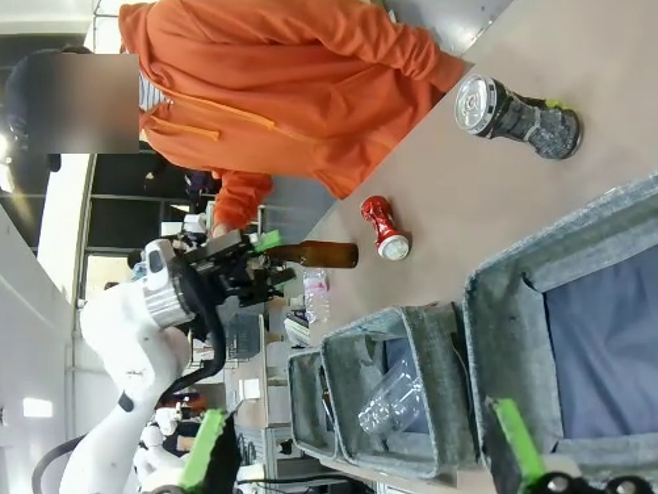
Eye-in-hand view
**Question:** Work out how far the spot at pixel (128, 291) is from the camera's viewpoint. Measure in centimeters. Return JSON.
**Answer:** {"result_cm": 67.0}

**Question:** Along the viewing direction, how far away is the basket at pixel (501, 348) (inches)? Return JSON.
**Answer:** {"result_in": 18.6}

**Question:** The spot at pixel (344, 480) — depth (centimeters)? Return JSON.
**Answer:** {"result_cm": 246.6}

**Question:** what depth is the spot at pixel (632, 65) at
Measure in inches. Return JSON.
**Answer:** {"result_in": 14.4}

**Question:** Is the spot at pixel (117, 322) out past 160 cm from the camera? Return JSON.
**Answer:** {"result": false}

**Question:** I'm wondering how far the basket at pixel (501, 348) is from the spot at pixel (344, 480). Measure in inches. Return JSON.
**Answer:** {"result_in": 92.0}

